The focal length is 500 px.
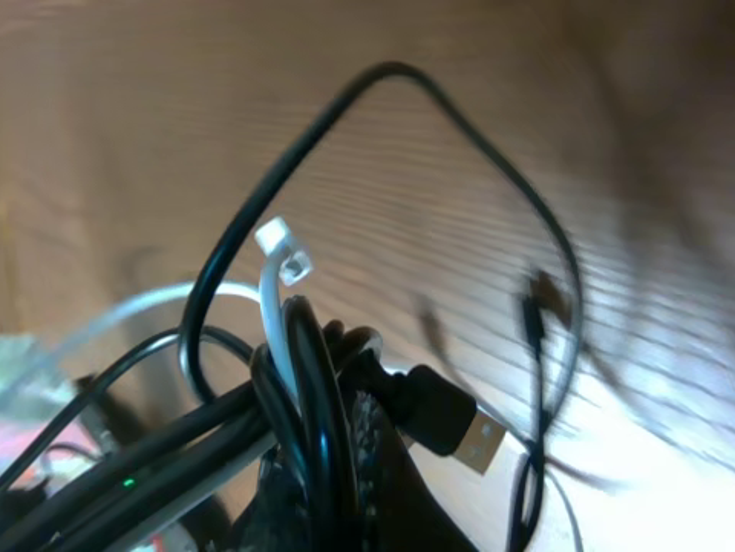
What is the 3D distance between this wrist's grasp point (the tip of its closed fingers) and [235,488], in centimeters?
30.9

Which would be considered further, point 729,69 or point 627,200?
point 627,200

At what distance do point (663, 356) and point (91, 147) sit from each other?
47.9 cm

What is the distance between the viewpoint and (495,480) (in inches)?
7.83

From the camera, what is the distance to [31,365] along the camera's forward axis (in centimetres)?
86.9

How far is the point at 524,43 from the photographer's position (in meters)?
0.162

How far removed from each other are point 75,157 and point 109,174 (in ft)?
0.306

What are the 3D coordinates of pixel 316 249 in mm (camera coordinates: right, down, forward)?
(-26, -13, 249)

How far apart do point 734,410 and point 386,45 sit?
167 millimetres

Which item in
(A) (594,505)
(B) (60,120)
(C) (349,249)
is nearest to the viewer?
(A) (594,505)

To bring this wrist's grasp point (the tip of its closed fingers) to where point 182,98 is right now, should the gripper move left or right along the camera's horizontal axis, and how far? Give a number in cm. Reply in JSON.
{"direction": "left", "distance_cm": 11.3}

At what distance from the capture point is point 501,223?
17.9 cm

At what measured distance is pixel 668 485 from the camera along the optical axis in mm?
156

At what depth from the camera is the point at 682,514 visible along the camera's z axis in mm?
155

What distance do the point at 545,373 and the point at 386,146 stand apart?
107 millimetres

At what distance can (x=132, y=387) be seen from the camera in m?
0.481

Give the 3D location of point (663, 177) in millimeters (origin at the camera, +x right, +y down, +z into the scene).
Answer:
(82, -27, 143)

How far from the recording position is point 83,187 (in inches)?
18.94

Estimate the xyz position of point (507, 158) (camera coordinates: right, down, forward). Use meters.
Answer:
(0.047, -0.040, 0.173)

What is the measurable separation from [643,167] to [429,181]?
0.242ft

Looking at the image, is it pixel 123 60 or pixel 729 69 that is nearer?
pixel 729 69

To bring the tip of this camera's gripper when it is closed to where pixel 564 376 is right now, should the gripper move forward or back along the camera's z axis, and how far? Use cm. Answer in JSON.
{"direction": "forward", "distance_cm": 7.8}

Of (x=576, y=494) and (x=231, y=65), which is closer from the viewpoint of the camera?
(x=576, y=494)

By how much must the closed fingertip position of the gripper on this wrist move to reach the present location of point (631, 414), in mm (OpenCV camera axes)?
(89, 8, 65)

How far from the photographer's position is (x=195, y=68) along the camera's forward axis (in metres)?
0.298

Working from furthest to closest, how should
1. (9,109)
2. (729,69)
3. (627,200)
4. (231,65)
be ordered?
1. (9,109)
2. (231,65)
3. (627,200)
4. (729,69)

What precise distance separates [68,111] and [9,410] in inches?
26.20
